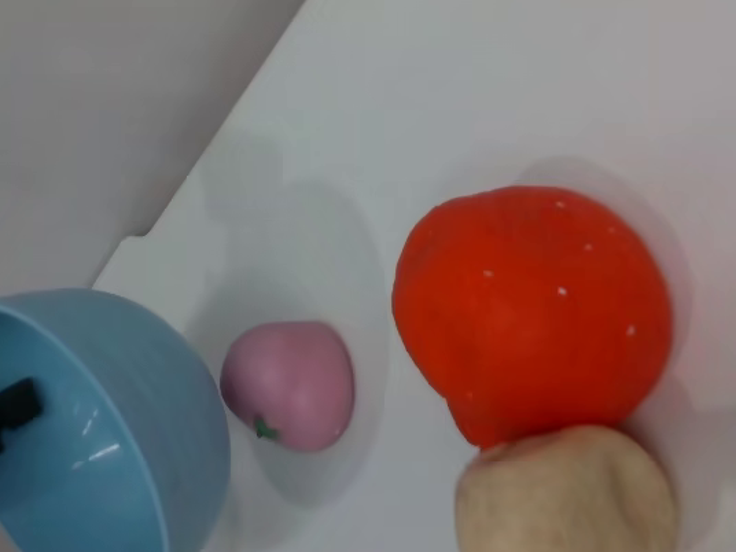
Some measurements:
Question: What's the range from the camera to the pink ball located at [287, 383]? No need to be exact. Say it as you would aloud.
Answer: thirty-six centimetres

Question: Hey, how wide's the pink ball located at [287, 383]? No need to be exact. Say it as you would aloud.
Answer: six centimetres

